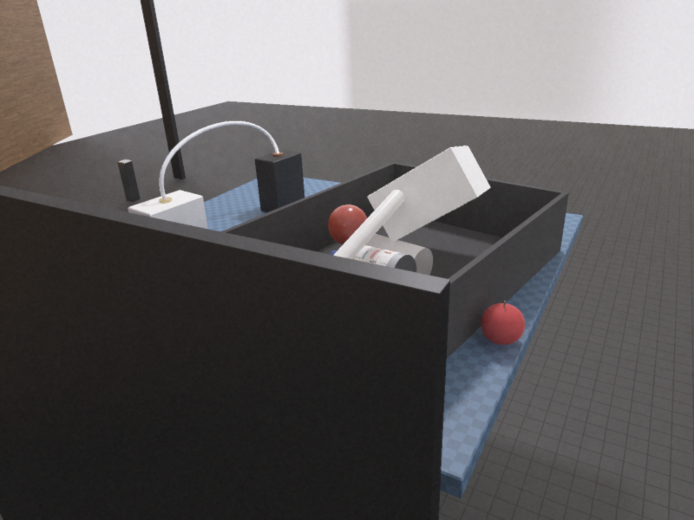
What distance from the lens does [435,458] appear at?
1.319 feet

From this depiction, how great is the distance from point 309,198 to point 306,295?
64.7cm

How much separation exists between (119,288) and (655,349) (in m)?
1.777

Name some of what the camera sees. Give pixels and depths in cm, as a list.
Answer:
- box [432,191]: 88.3 cm

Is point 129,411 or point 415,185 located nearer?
point 129,411

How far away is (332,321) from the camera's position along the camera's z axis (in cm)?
39.1

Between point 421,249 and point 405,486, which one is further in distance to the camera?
point 421,249

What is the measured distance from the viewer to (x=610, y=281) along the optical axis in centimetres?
218.6

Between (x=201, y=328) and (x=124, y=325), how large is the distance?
0.115 meters

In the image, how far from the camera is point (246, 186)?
1498 mm

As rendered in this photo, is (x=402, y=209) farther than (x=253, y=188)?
No

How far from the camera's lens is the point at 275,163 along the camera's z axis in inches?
48.24

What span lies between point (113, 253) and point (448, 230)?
0.788m

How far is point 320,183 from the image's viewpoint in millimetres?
1498

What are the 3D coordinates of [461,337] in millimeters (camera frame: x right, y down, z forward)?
(166, 112, 769)

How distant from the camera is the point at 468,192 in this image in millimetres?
863

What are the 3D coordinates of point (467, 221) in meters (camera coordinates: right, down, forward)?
(0.258, -0.083, 1.144)

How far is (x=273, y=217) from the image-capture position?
3.158 feet
